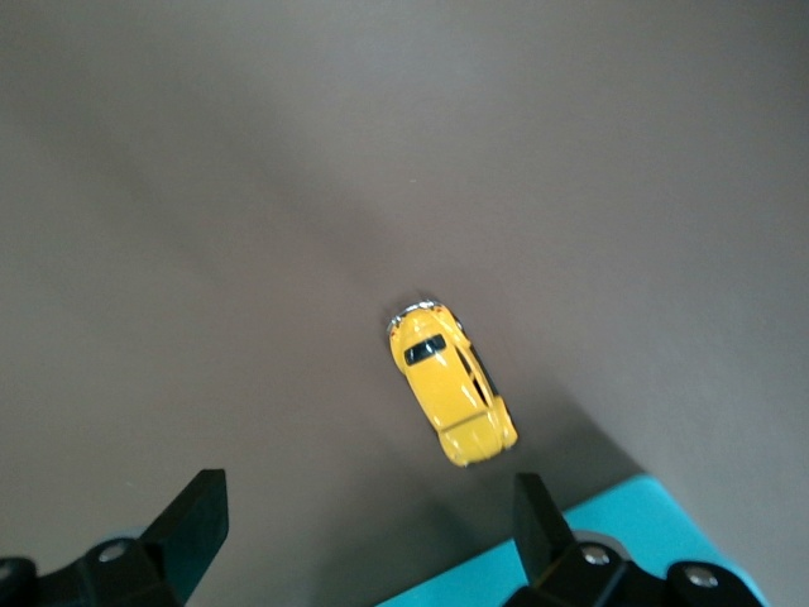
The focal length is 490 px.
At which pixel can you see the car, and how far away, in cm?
451,398, 29.1cm
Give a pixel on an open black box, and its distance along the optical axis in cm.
I can't answer that: there isn't an open black box in the photo.
